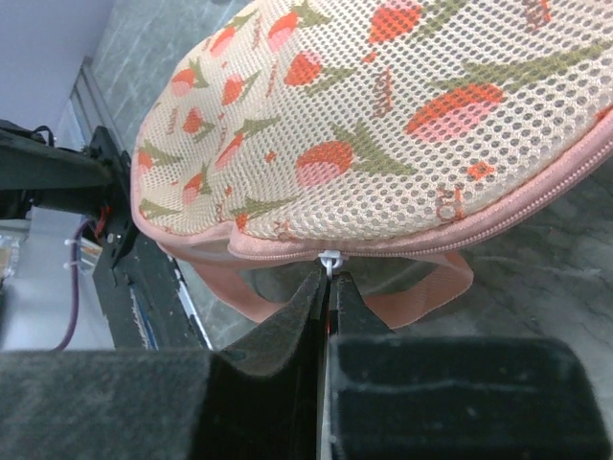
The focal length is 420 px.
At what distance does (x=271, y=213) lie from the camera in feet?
0.521

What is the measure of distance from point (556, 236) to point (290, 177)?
4.06 inches

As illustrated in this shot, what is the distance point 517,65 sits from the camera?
0.114 meters

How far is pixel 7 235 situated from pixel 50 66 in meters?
0.293

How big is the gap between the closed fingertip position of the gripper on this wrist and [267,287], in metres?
0.123

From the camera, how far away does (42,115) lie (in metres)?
0.684

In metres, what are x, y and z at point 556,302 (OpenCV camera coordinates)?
(0.092, 0.027, 0.144)

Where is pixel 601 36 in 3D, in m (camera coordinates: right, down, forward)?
(0.077, -0.051, 0.100)

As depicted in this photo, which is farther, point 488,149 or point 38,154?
point 38,154

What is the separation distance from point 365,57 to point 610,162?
0.098 metres

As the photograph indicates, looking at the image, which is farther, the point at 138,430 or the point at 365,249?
the point at 365,249

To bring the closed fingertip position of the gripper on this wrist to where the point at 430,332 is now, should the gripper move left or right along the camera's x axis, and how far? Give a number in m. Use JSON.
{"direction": "right", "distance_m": 0.045}

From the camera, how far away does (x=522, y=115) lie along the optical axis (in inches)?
4.24

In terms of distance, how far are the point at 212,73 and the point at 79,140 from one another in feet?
1.459

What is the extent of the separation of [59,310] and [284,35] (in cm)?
49.8

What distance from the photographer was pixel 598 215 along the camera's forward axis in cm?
13.8

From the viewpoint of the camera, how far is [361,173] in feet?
0.453

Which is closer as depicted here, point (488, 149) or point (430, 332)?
point (488, 149)

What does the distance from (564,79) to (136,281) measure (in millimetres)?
384

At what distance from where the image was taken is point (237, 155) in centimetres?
19.3

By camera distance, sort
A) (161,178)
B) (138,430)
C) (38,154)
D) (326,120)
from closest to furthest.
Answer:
1. (138,430)
2. (326,120)
3. (38,154)
4. (161,178)

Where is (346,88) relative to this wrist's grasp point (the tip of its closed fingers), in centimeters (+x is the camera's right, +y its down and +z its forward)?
(0.6, -7.2, 1.0)

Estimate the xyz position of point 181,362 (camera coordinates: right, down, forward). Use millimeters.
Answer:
(-10, 11, 34)

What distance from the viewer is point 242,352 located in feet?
0.245

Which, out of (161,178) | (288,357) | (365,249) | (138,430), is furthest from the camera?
(161,178)

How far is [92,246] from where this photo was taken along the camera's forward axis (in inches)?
19.78

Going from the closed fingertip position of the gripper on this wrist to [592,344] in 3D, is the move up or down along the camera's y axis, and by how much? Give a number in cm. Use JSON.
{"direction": "down", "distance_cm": 2.2}
